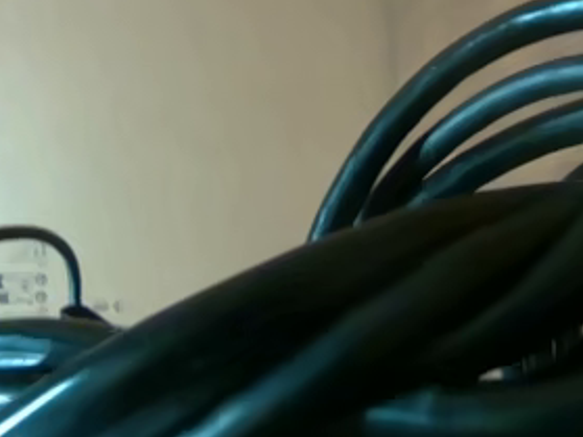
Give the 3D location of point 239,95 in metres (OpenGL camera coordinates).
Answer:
(-0.079, 0.187, -1.015)

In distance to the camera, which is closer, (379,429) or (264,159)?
(379,429)

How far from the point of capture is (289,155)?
40.42 inches

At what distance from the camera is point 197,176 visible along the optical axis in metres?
1.00

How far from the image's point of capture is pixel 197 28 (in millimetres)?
1002

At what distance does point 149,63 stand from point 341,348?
0.98 metres

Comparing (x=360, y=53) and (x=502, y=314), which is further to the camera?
(x=360, y=53)

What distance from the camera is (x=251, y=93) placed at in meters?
1.02

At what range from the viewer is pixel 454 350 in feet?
0.22

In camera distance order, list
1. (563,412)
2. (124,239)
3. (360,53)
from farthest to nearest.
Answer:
(360,53)
(124,239)
(563,412)

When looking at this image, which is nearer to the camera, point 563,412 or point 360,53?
point 563,412

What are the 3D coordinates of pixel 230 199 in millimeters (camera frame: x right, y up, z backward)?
(-90, 29, -1008)

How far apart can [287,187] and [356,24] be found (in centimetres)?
28.2

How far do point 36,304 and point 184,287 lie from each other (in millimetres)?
211

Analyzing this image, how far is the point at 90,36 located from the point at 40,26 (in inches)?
2.80

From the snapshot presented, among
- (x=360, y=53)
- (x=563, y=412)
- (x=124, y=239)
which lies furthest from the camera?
(x=360, y=53)

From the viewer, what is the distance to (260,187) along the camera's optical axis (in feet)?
3.33

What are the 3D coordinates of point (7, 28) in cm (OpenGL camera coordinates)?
(-40.5, 27.1, -94.0)

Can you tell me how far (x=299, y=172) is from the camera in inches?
40.51

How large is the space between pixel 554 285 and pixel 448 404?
16 millimetres

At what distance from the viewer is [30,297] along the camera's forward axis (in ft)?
3.17

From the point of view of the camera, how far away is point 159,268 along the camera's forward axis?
987 millimetres
